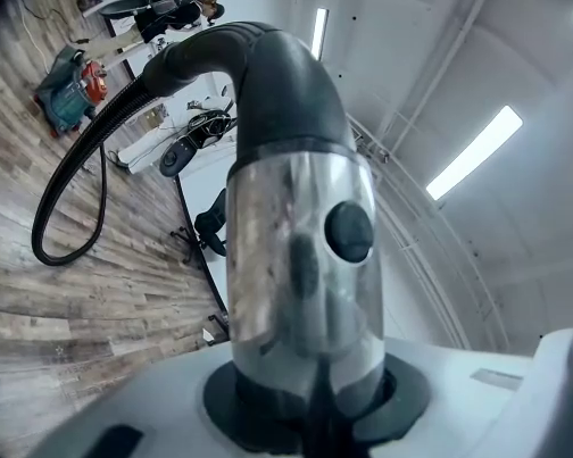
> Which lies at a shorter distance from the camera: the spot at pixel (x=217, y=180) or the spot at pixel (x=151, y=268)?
The spot at pixel (x=151, y=268)
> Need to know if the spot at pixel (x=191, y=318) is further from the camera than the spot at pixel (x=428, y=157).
No
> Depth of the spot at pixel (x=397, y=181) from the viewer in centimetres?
243 cm
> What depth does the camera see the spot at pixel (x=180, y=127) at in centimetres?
155 cm
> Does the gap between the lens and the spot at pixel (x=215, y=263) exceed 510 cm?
No
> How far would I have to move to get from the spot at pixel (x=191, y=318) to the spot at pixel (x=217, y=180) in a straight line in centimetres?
251 cm
